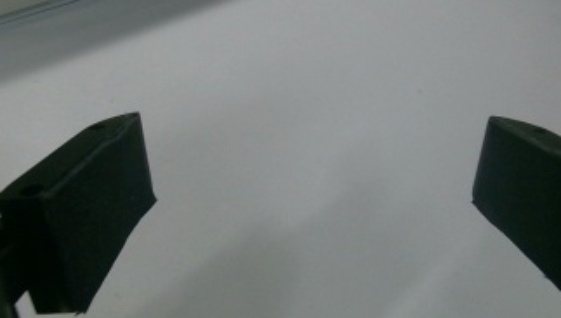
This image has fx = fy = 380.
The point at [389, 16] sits 23 centimeters from the camera.
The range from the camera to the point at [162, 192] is 15 centimeters.
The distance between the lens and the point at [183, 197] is 15 centimeters.
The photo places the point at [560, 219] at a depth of 7 centimeters.
